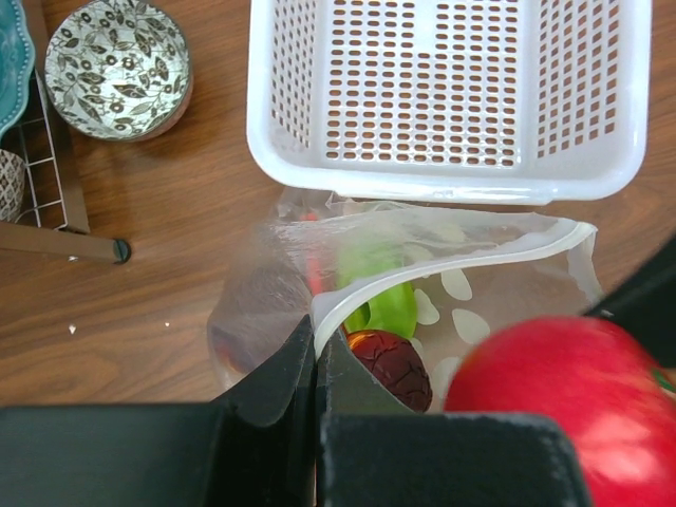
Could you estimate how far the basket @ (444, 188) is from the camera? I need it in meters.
Approximately 0.268 m.
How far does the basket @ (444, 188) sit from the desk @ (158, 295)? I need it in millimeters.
Around 268 mm.
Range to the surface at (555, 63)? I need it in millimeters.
I'd say 346 mm.
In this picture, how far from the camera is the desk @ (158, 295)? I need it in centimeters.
I'd estimate 37.3 cm.
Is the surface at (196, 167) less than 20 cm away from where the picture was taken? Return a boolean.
False
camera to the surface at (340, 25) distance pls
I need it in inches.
Maybe 14.7 in.
